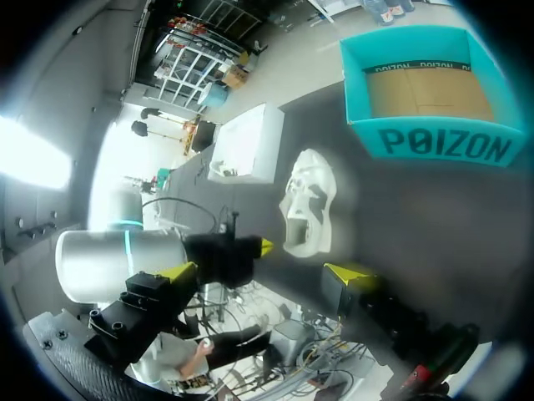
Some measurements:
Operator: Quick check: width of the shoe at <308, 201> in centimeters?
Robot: 12.7 cm.
